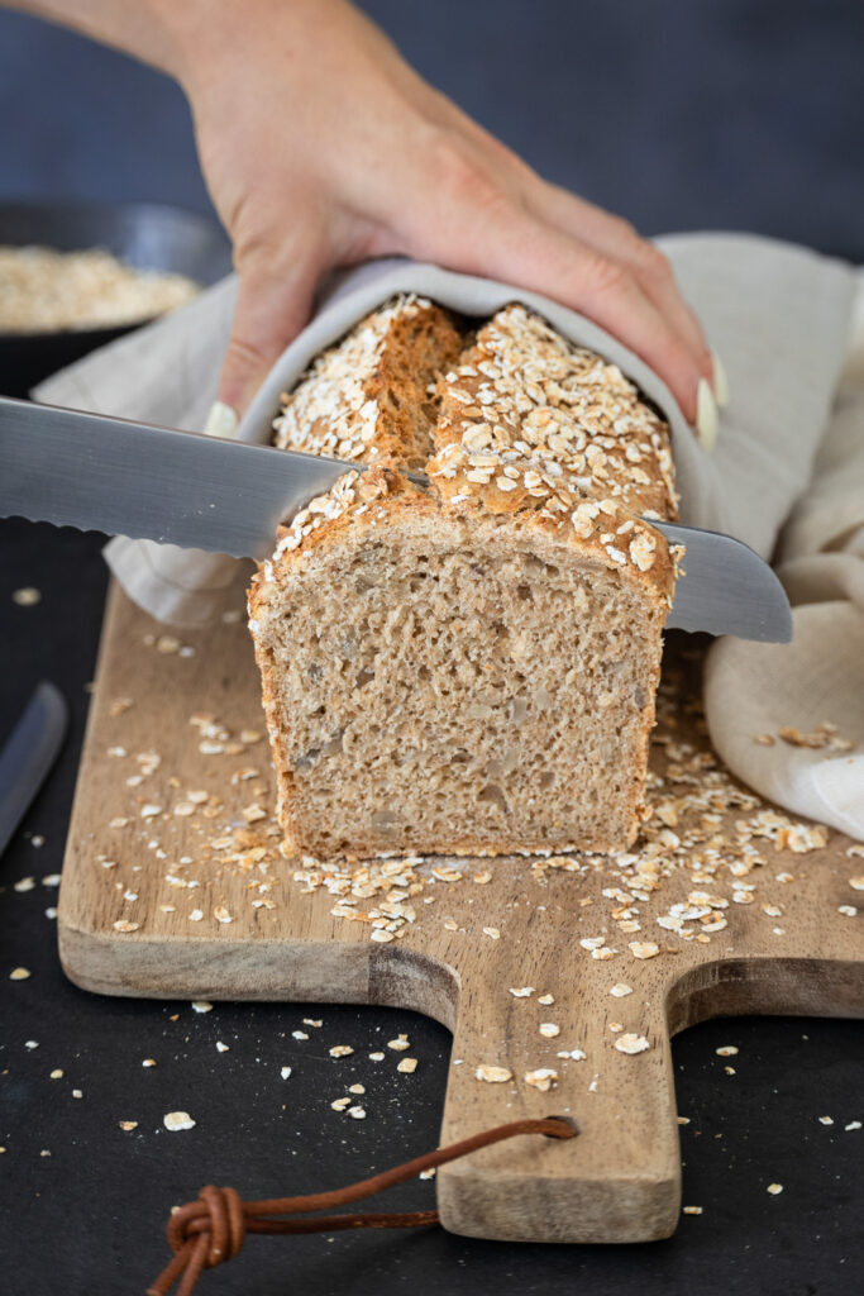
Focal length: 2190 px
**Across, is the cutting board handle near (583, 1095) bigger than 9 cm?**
no

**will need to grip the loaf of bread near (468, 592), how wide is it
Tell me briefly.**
Somewhere near 11 cm.

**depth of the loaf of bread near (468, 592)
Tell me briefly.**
Looks like 57 cm.

